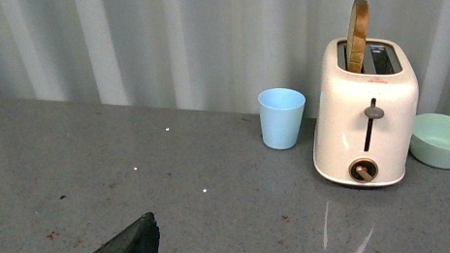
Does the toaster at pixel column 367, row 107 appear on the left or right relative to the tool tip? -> right
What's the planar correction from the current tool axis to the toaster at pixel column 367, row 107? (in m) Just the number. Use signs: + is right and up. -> [0.099, -0.132]
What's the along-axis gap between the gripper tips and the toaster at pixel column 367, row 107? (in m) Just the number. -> 0.369
